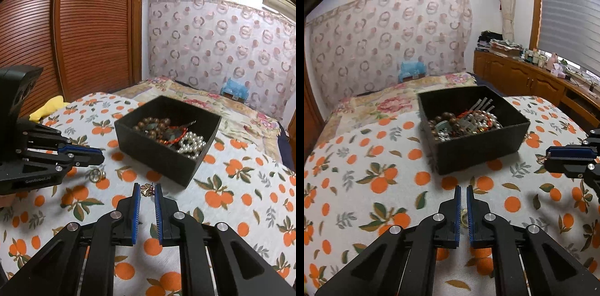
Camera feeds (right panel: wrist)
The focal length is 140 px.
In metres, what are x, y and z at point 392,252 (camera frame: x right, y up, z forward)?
(-0.028, -0.046, 0.046)

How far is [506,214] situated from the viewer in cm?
13.5

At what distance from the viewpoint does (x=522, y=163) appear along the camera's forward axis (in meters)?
0.186

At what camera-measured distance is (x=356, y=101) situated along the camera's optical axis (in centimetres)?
98.8

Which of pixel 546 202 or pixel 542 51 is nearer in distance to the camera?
pixel 546 202

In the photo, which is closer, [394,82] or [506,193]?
[506,193]

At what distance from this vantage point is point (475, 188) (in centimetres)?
16.2

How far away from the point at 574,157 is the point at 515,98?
0.912 feet

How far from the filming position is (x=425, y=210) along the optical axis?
14.2 centimetres

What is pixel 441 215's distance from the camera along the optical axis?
0.249 feet

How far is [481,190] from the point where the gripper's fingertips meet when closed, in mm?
40

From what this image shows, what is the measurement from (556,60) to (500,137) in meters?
1.630

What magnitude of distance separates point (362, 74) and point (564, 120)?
6.912ft

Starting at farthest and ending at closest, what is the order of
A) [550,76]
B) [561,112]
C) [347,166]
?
[550,76], [561,112], [347,166]

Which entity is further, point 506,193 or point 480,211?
point 506,193

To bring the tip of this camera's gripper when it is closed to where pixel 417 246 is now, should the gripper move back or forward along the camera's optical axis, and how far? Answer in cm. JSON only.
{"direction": "back", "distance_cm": 7.6}

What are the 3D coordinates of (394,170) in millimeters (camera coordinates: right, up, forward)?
(-79, -30, 178)

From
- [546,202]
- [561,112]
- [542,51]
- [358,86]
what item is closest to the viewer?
[546,202]

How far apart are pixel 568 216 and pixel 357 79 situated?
2.201 m

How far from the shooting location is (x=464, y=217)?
0.133 metres

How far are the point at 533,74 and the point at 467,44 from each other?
1.189 m

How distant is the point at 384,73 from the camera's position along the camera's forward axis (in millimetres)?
1568

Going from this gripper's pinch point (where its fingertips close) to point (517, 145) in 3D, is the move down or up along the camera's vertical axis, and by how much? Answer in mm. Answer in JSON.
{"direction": "up", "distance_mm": 46}

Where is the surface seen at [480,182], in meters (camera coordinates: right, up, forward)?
(0.035, -0.043, 0.166)

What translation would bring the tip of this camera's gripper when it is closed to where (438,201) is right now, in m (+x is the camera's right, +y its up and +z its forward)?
(-0.027, -0.019, 0.021)

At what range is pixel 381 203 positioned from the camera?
0.145 metres

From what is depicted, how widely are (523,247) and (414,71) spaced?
6.637 feet
